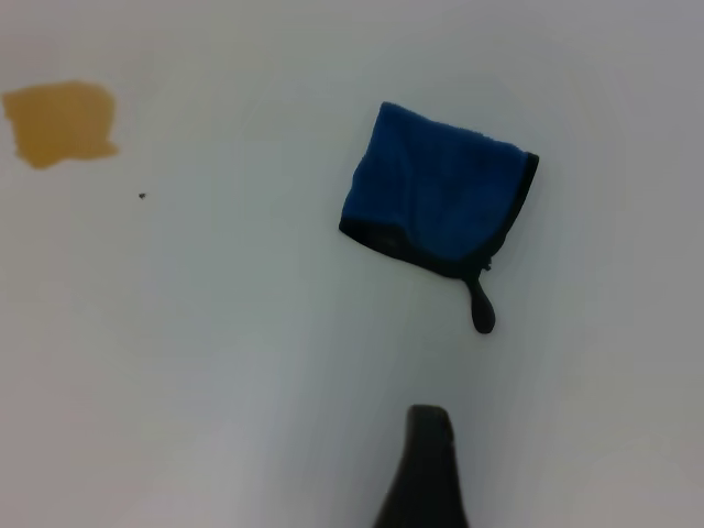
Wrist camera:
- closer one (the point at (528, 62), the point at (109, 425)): The point at (109, 425).
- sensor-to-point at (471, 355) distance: 45.3 centimetres.
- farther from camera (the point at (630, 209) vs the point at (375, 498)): The point at (630, 209).
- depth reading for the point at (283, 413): 43.1 centimetres.
